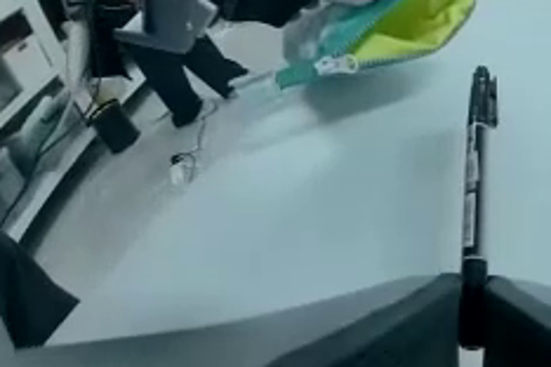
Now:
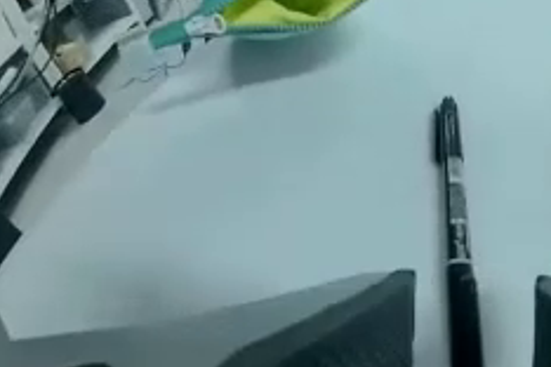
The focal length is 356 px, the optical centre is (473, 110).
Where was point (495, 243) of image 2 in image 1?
out of view
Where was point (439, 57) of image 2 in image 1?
[539, 98]
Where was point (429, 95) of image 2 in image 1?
[542, 133]
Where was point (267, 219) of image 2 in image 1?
[416, 255]
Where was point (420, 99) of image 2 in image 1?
[534, 138]
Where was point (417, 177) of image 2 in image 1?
out of view
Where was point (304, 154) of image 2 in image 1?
[437, 191]
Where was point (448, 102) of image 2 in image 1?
out of view
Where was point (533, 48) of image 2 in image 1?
out of view
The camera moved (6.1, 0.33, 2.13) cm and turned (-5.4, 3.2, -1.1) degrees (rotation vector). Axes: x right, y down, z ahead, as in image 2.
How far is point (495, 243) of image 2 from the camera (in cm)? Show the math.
In image 1: out of view, so can't triangulate
Estimated depth ≈ 14.7 cm
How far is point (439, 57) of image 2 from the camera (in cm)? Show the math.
In image 1: (539, 98)
Lens distortion: small
Without the rotation = (539, 98) rotated by (5.4, -3.2, 1.1) degrees = (520, 66)
Shift in x = 520 - 439 = 81 px
Pixels from centre = 520 - 473 = 47 px
Depth = (focal length × move right - pixels from centre × move ahead) / shift = (356 × 6.1 - 47 × 2.13) / 81 = (2171.6 - 100.11) / 81 = 2071.49 / 81 = 25.6 cm
